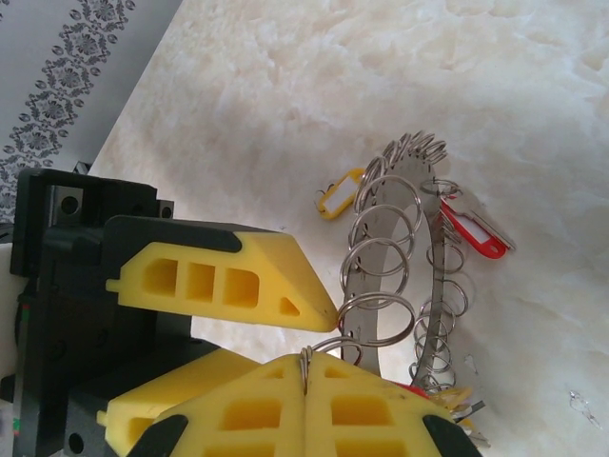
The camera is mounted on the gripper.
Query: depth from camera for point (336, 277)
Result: About 28.1 cm from the camera.
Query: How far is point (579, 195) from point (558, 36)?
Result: 10.4 cm or so.
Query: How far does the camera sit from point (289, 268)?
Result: 11.0 cm from the camera.
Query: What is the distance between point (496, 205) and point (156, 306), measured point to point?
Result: Straight line: 20.1 cm.
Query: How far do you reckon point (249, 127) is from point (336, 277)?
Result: Estimated: 19.7 cm.
